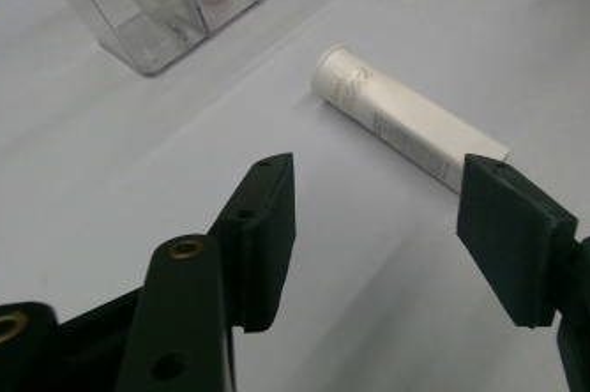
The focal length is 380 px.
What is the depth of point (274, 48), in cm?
21.8
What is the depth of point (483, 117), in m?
0.18
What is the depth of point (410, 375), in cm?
12.7
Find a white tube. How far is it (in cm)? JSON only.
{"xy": [410, 128], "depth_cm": 15.6}
